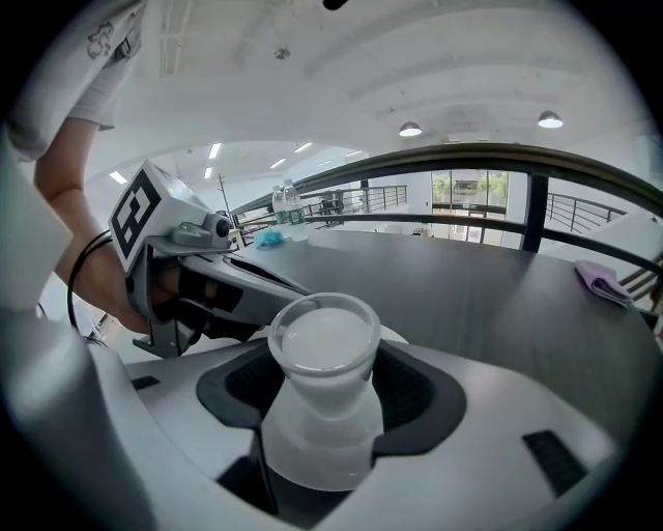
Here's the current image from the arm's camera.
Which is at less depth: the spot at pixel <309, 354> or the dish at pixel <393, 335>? the spot at pixel <309, 354>
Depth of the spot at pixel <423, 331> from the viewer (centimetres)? ~15.9 cm
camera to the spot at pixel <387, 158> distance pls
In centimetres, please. ~49.9 cm
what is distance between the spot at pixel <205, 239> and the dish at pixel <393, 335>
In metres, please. ~0.212 m
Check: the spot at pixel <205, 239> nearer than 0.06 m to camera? nope
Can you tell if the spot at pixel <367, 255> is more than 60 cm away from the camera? nope
